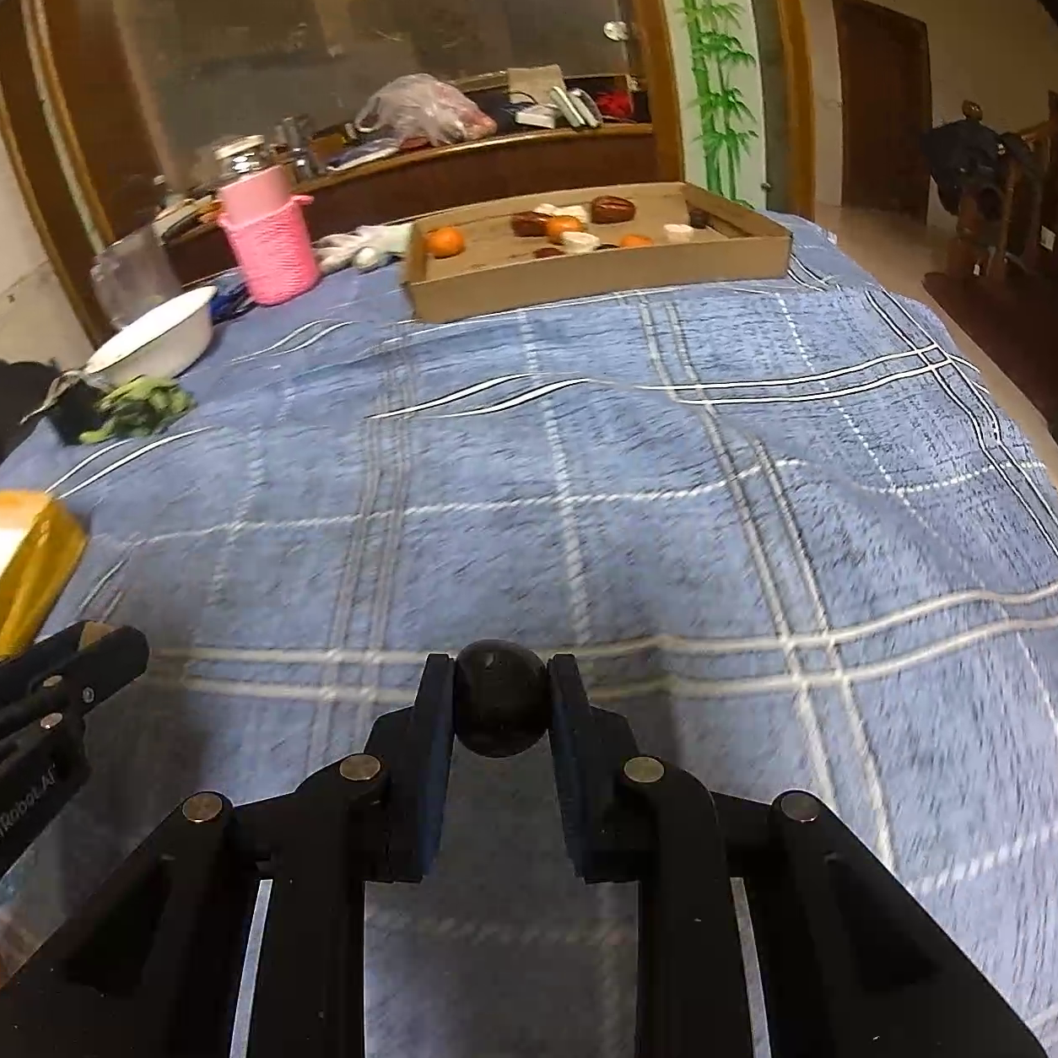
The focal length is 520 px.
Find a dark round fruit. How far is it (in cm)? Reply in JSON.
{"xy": [501, 707], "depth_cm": 10.6}
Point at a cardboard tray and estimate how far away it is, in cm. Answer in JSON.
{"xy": [596, 283], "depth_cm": 32.6}
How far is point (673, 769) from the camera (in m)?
0.073
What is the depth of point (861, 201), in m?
2.735
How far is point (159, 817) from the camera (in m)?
0.137
